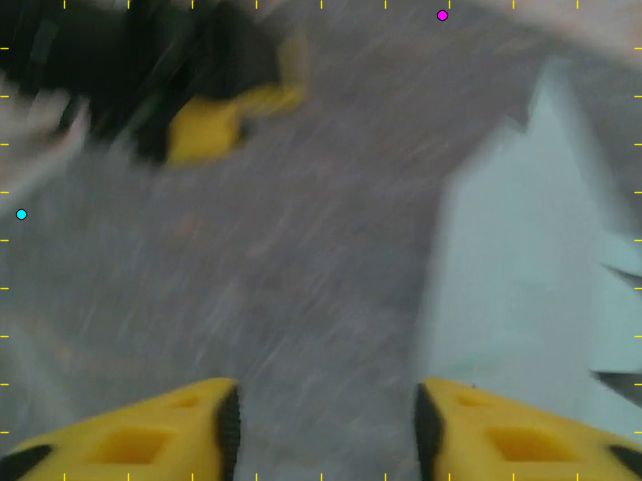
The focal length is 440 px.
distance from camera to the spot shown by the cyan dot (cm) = 44.6
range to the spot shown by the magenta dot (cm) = 50.5
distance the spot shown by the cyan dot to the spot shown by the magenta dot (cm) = 51.0
